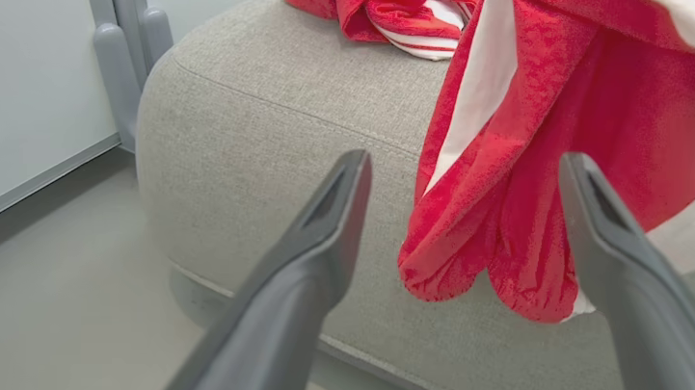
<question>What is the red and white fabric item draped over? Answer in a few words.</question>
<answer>A grey upholstered seat</answer>
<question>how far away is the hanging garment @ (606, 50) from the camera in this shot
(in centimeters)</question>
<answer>16.6</answer>
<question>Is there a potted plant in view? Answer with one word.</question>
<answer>No</answer>
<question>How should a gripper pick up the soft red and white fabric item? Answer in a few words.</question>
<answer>Pinch a fold and lift gently</answer>
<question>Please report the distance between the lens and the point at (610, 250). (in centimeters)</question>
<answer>7.4</answer>
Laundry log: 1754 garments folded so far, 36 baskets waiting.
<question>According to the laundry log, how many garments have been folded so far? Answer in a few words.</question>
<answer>1754 garments</answer>
